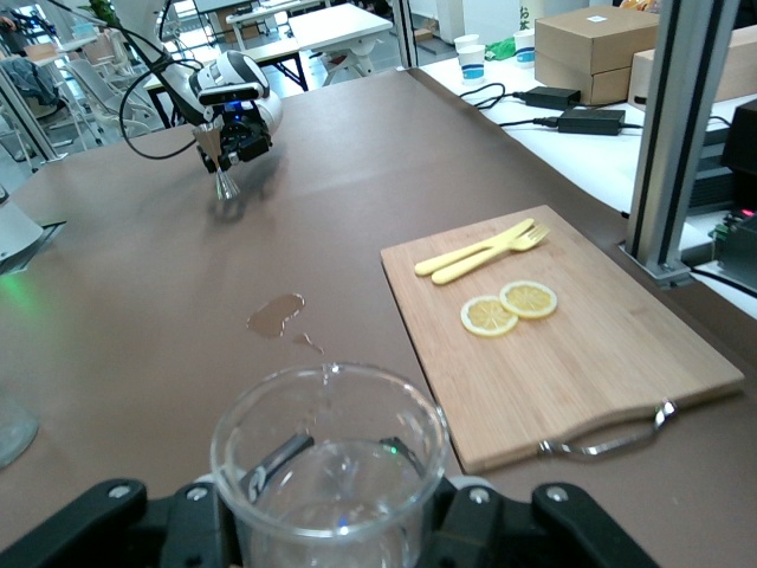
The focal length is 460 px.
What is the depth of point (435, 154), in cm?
86.9
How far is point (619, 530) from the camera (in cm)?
9.3
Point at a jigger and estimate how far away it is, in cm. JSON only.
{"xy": [206, 133], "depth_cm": 79.1}
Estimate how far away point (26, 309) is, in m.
0.70
